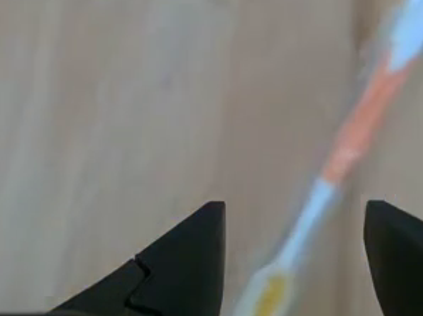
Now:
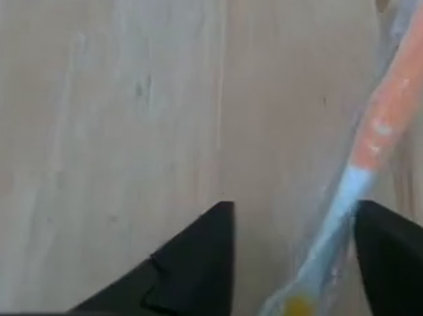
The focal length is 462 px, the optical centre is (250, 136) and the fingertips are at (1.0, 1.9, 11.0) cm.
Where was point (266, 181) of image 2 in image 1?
[255, 174]
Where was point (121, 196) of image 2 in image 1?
[145, 177]
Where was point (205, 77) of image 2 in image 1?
[214, 81]
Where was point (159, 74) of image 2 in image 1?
[179, 75]
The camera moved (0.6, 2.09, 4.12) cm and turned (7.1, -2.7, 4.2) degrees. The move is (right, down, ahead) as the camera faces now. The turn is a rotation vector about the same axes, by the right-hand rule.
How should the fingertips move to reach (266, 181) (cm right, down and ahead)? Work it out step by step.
Same point in image 1: (255, 174)
Lens distortion: small
Without the rotation = (255, 174) rotated by (-7.1, 2.7, -4.2) degrees = (282, 231)
Parallax in y = 231 − 181 = 50 px
Pixels from centre = 231 − 136 = 95 px
Depth = (focal length × move down − pixels from centre × move ahead) / parallax = (462 × 2.09 − 95 × 4.12) / 50 = (965.58 − 391.4) / 50 = 574.18 / 50 = 11.5 cm
Right of the camera = (x − centre x) × depth / focal length = (266 − 250) × 11.5 / 462 = 0.4 cm
Down from the camera = (y − centre y) × depth / focal length = (181 − 136) × 11.5 / 462 = 1.1 cm
From the fingertips = (right, down, depth) − fingertips = (0.4, 1.1, 11.5) − (1.0, 1.9, 11.0) = (-0.6, -0.8, 0.5) cm
Between the fingers? maybe
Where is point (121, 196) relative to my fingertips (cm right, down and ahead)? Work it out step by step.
Same point in image 1: (145, 177)
Lens distortion: small
Without the rotation = (145, 177) rotated by (-7.1, 2.7, -4.2) degrees = (171, 242)
Parallax in x = 171 − 121 = 50 px
Pixels from centre = 171 − 250 = -79 px
Depth = (focal length × move right − pixels from centre × move ahead) / parallax = (462 × 0.6 − (-79) × 4.12) / 50 = (277.2 − (-325.48)) / 50 = 602.68 / 50 = 12.1 cm
Right of the camera = (x − centre x) × depth / focal length = (121 − 250) × 12.1 / 462 = -3.4 cm
Down from the camera = (y − centre y) × depth / focal length = (196 − 136) × 12.1 / 462 = 1.6 cm
From the fingertips = (right, down, depth) − fingertips = (-3.4, 1.6, 12.1) − (1.0, 1.9, 11.0) = (-4.4, -0.3, 1.1) cm
Between the fingers? maybe
